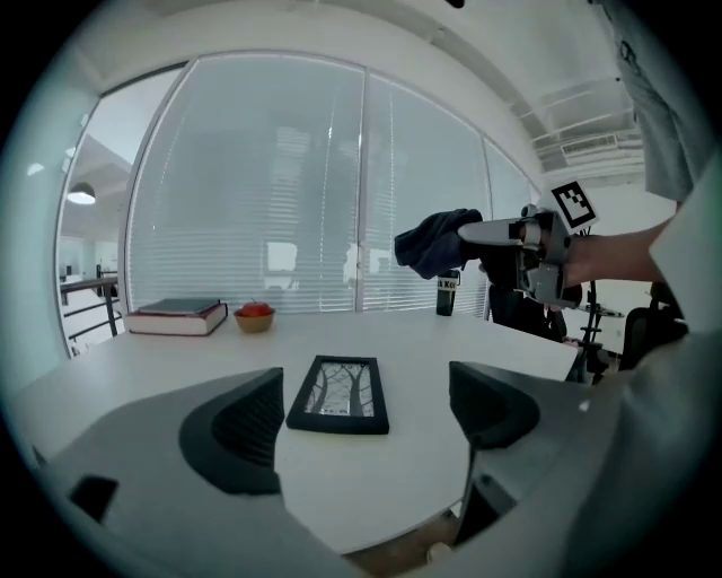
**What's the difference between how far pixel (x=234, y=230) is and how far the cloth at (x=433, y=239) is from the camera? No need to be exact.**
Roughly 323 millimetres.

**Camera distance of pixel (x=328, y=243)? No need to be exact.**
Roughly 713 millimetres.

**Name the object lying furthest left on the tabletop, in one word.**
Book

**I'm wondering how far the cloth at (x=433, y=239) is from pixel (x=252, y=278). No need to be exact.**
Roughly 672 millimetres.

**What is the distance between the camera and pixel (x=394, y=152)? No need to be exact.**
Roughly 767 millimetres.

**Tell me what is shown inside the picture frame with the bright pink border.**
The frame is black, showing bare trees.

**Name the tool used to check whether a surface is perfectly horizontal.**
A spirit level

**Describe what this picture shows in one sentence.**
A fisheye view over a white table with a picture frame, a thick book, a small bowl holding something red and a dark cup, while a person's arm with a gripper device holds a dark cloth on the right.

